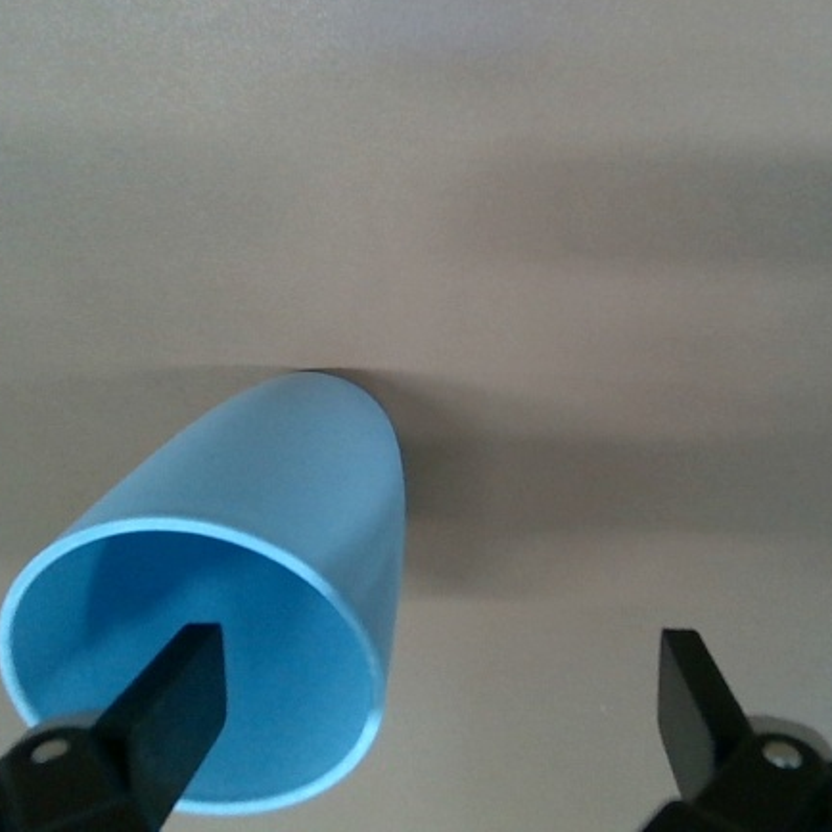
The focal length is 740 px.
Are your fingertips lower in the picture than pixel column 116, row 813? no
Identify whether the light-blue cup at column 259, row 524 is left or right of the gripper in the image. left
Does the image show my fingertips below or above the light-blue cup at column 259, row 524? below
